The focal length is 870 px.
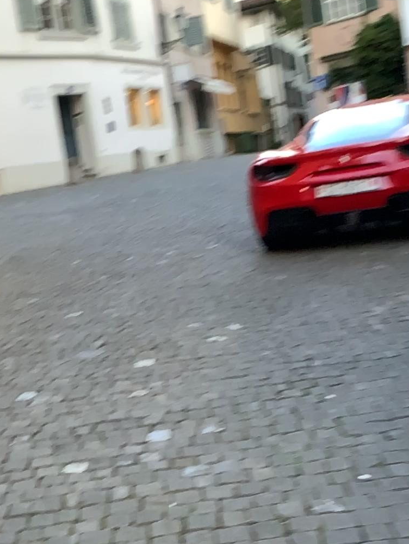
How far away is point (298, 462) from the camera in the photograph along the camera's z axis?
3375mm

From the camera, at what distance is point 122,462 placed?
3602 millimetres

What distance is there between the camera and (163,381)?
4.66 meters

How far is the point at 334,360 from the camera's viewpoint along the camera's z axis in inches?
180

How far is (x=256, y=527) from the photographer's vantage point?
289 centimetres

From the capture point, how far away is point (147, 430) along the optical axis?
3.96 meters
